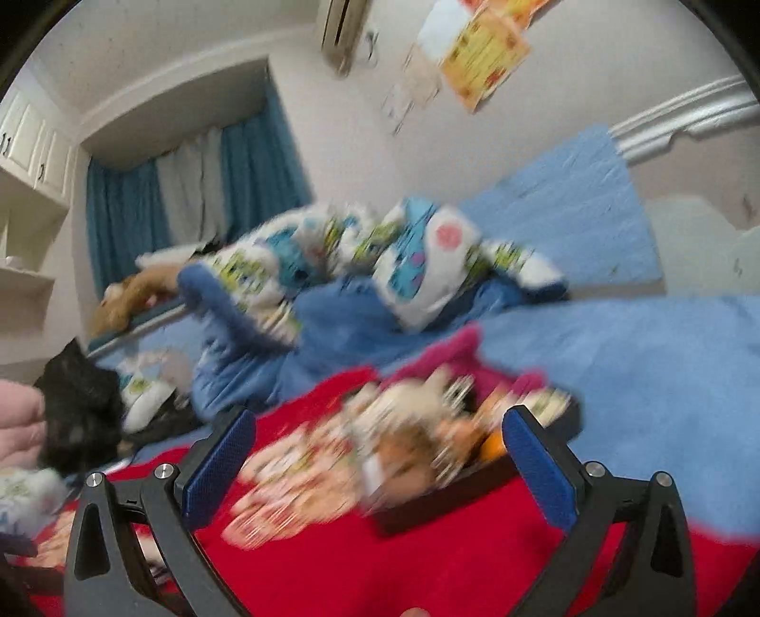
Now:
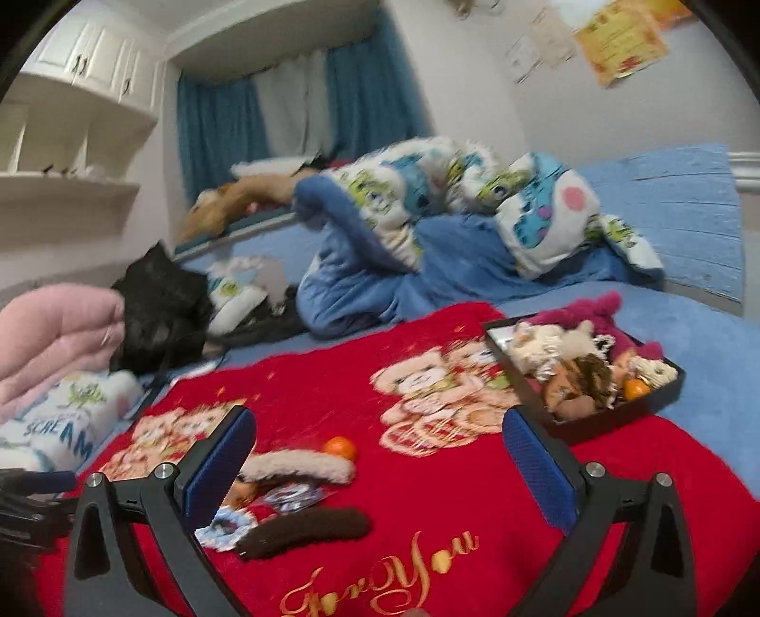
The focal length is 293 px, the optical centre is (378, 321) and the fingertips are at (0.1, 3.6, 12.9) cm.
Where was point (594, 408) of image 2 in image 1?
[423, 487]
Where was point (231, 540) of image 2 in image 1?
out of view
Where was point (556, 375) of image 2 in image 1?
[380, 450]
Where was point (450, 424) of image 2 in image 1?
[286, 511]
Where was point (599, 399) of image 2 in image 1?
[429, 474]
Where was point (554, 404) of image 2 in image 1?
[379, 486]
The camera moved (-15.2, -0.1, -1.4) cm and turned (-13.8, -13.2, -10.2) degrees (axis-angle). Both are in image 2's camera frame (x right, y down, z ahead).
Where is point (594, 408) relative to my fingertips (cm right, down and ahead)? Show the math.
Match in image 1: (423, 487)
Lens distortion: too large to triangulate
Depth by eye ~ 22.6 cm
Right of the camera ~ 21.8 cm
Down from the camera ~ 8.7 cm
From the fingertips = (right, down, depth) - fingertips = (21.8, 8.7, 22.6) - (0.1, 3.6, 12.9) = (21.7, 5.1, 9.7) cm
Between the fingers? no
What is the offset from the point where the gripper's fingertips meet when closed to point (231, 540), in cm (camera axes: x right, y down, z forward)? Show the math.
Match in image 1: out of view, so can't triangulate
Depth by eye ~ 19.4 cm
Right of the camera ~ -14.1 cm
Down from the camera ~ 20.9 cm
From the fingertips = (right, down, depth) - fingertips = (-14.1, 20.9, 19.4) - (0.1, 3.6, 12.9) = (-14.2, 17.3, 6.5) cm
Between the fingers? no
